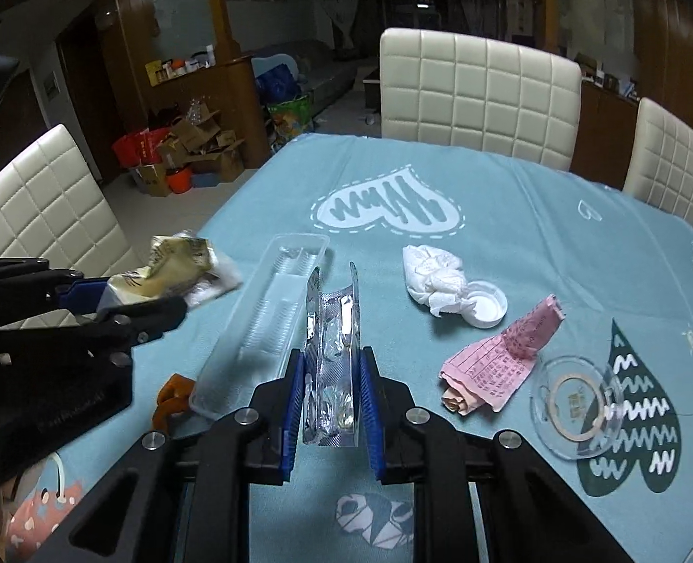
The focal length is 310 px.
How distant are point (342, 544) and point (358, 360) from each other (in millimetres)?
117

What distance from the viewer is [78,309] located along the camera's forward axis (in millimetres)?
106

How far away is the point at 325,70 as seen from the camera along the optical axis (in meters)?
3.538

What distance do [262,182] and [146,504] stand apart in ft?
1.332

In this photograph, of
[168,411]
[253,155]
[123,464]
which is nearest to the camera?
[123,464]

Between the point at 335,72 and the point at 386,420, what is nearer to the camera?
the point at 386,420

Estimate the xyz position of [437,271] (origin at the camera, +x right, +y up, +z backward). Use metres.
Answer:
(0.068, 0.007, -0.220)

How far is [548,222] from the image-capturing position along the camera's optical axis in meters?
0.304

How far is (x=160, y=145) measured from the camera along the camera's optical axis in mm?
1779

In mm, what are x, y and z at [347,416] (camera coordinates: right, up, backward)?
(1, -51, -108)

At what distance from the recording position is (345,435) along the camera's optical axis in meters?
0.108

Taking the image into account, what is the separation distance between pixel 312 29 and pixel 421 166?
224.53 inches

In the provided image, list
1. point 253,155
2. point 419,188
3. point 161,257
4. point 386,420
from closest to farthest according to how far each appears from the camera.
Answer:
point 386,420, point 161,257, point 419,188, point 253,155

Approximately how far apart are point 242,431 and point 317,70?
4.714 m

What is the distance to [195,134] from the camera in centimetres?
176.6

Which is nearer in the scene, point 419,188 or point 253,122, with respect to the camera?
point 419,188

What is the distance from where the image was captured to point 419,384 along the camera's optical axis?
7.57 inches

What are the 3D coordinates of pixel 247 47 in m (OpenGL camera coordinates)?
(-1.141, 2.849, -2.736)

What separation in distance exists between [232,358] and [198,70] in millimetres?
2288

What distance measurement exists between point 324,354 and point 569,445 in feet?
0.607

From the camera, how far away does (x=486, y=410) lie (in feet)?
0.570

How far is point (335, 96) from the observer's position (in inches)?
130.73
